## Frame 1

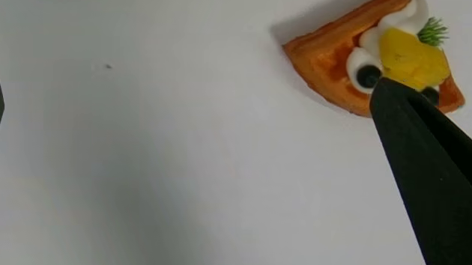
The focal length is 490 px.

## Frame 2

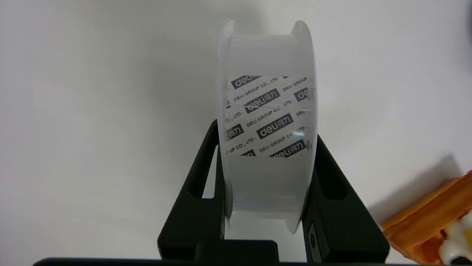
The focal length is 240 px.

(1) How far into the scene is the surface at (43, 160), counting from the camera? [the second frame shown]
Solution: roughly 20.7 centimetres
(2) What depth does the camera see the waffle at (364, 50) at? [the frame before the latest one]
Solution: roughly 28.7 centimetres
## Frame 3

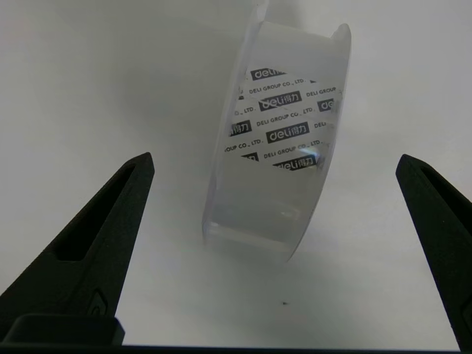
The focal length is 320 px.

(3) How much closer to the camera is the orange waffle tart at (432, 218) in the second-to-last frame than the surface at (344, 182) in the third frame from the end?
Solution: 17.1 centimetres
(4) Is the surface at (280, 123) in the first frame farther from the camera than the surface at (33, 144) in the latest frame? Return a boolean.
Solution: true
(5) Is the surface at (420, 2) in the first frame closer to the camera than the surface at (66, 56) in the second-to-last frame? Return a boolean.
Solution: false
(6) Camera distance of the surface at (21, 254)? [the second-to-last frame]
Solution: roughly 22.1 centimetres
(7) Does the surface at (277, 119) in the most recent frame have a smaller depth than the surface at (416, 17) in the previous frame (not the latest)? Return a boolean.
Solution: true
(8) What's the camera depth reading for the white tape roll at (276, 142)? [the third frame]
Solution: roughly 10.0 centimetres
